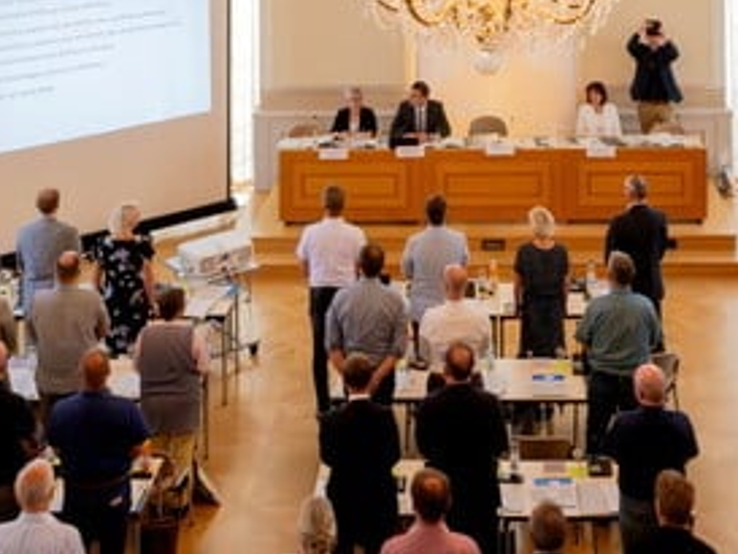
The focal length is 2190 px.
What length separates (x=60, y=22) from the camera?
49.0ft

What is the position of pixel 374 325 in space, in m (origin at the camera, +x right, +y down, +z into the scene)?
(0.03, 0.25, 11.27)

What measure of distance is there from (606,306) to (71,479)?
2.96 m

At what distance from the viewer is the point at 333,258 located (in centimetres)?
1296

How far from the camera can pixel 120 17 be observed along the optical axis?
1534 cm

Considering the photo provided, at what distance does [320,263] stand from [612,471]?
3552 millimetres

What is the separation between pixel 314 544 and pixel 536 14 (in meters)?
4.41

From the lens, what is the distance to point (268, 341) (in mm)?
15352

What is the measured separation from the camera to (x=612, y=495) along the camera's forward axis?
9522mm

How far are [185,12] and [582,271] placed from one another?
359 centimetres

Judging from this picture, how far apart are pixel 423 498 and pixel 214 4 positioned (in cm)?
870

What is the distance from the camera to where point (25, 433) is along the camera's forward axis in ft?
32.1

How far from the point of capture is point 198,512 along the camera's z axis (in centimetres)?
1196

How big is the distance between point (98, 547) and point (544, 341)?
304 centimetres

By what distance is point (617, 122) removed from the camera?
61.0 ft

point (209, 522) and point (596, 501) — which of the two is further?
point (209, 522)

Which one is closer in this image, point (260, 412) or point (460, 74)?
point (260, 412)

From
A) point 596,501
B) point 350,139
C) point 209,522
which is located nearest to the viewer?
point 596,501

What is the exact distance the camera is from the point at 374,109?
1995 cm

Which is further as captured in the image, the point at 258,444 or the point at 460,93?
the point at 460,93

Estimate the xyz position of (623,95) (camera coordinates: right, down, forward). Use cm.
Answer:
(232, -166, 1991)

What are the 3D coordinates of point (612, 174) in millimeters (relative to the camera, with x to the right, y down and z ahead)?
(1988, -839, 17804)

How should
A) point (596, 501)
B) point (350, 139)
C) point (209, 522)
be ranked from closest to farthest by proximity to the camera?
point (596, 501)
point (209, 522)
point (350, 139)
